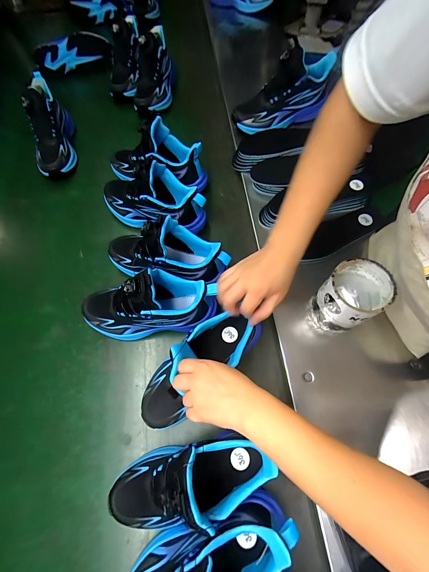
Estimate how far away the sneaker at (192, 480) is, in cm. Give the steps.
Edges: (118, 476), (277, 476)
Real span across the view ≈ 20.2 cm
Apparent span = 277 - 118 = 159 px
Focal length ≈ 260 px
Distance from the camera = focal length * real span / apparent span = 260 * 20.2 / 159 = 33.0 cm
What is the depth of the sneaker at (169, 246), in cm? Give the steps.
Edges: (108, 245), (230, 257)
Real span across the view ≈ 22.6 cm
Apparent span = sqrt((230 - 108)^2 + (257 - 245)^2) = 123 px
Distance from the camera = focal length * real span / apparent span = 260 * 22.6 / 123 = 47.8 cm
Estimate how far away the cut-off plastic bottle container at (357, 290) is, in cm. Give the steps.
Edges: (310, 299), (394, 299)
Real span across the view ≈ 13.3 cm
Apparent span = 394 - 310 = 84 px
Distance from the camera = focal length * real span / apparent span = 260 * 13.3 / 84 = 41.2 cm
